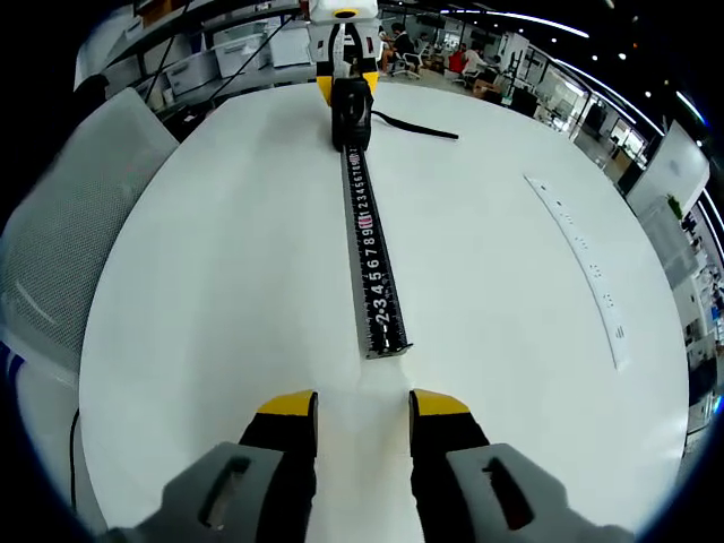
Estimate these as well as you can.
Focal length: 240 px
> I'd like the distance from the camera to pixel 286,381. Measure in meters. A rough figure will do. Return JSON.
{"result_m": 0.13}
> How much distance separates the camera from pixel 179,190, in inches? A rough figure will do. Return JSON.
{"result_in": 8}
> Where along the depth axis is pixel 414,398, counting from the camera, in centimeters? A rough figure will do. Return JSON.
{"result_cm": 10}
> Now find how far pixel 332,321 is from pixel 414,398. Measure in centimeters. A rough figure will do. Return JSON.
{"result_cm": 7}
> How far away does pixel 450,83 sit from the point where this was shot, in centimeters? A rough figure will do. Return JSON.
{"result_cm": 316}
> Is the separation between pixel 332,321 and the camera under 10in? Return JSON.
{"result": true}
